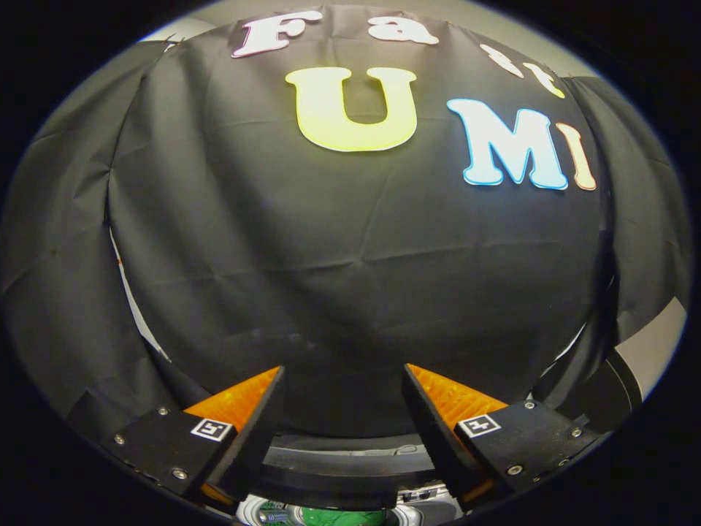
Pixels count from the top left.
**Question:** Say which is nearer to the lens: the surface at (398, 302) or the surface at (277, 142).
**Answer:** the surface at (277, 142)

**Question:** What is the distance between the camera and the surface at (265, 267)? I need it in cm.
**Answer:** ~45.4 cm

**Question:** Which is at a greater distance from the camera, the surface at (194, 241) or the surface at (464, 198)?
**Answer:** the surface at (464, 198)

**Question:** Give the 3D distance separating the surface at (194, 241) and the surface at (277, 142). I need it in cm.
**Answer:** ~28.0 cm

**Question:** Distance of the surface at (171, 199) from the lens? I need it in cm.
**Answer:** ~36.7 cm

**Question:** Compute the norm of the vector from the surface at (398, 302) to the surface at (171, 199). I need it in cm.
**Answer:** ~54.6 cm

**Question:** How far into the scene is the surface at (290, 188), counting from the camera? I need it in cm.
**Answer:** ~43.1 cm

